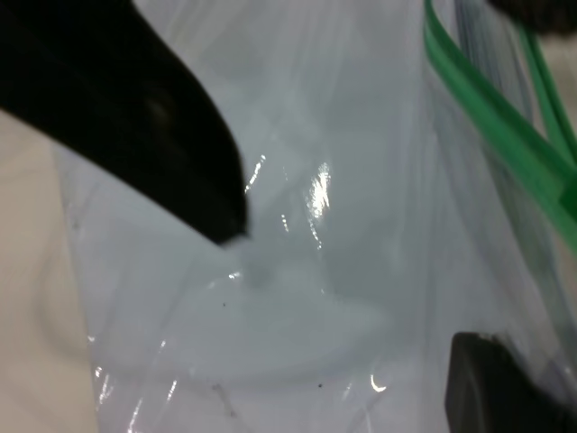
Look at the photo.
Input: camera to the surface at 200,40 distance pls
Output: About 27.5 cm.
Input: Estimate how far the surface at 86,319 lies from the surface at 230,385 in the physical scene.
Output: About 7.8 cm.
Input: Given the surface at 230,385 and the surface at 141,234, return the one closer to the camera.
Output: The surface at 230,385.
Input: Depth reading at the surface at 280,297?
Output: About 20.1 cm.
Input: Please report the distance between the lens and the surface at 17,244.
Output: About 27.5 cm.
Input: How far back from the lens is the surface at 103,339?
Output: About 24.3 cm.
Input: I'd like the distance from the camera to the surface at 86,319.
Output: About 24.9 cm.
